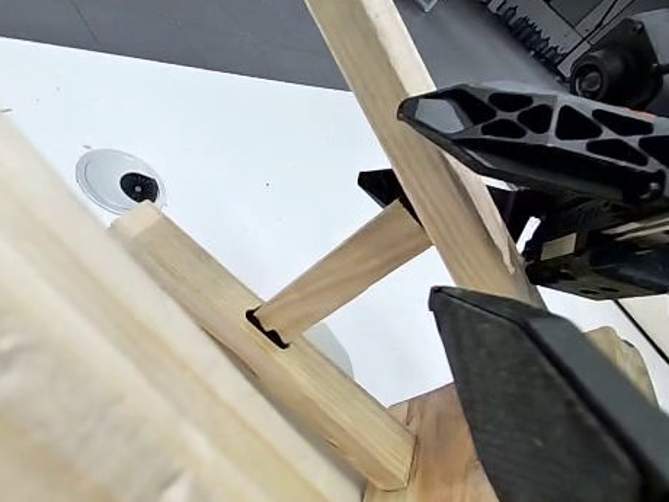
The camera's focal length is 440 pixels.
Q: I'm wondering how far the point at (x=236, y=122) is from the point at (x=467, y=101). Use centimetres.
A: Close to 32.7 centimetres.
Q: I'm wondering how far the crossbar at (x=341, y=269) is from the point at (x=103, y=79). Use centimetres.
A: Close to 28.4 centimetres.
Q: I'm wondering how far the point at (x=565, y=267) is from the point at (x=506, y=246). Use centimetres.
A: Close to 2.5 centimetres.
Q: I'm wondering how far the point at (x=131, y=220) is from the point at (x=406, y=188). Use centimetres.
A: Close to 16.0 centimetres.
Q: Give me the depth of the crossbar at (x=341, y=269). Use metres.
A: About 0.218 metres.
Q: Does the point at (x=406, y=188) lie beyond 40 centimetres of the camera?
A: nope
